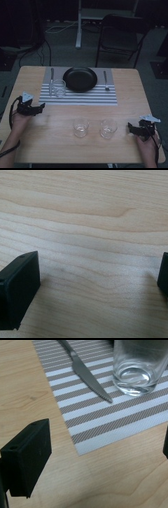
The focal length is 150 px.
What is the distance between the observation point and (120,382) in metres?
0.214

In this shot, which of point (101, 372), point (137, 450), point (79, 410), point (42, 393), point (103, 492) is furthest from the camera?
point (101, 372)

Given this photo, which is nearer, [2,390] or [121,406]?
[121,406]

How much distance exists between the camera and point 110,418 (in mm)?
184

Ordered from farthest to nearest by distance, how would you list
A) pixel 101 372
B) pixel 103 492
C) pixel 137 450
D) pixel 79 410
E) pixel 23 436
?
pixel 101 372
pixel 79 410
pixel 137 450
pixel 103 492
pixel 23 436

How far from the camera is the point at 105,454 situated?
0.158m

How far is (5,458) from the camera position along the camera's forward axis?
68mm

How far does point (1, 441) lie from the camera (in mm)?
174

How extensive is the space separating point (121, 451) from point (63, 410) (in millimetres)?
88

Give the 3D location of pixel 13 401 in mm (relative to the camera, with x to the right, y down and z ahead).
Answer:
(-94, -31, 210)

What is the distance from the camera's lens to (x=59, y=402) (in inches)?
8.04

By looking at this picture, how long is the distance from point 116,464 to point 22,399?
5.92 inches

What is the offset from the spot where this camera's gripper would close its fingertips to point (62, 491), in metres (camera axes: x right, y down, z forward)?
(-0.037, 0.055, 0.028)

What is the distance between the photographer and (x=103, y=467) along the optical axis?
0.494ft

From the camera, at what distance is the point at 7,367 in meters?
0.256

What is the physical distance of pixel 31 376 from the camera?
0.782ft

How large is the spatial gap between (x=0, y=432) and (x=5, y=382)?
9.0cm

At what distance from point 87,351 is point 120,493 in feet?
0.785

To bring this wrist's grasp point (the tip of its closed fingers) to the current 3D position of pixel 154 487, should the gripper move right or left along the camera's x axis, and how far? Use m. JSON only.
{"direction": "right", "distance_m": 0.048}

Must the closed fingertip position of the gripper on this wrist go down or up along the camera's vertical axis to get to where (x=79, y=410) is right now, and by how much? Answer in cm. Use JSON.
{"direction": "up", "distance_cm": 2.3}

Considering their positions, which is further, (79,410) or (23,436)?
(79,410)

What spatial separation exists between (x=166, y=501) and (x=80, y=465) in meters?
0.085

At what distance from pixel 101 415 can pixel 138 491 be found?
93 mm

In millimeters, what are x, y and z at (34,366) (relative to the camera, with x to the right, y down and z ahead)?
(-81, -95, 254)

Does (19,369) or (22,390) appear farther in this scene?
(19,369)

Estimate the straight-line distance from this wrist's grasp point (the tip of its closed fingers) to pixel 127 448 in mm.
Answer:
60

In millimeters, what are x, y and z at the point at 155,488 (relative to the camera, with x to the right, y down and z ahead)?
(66, 60, 136)
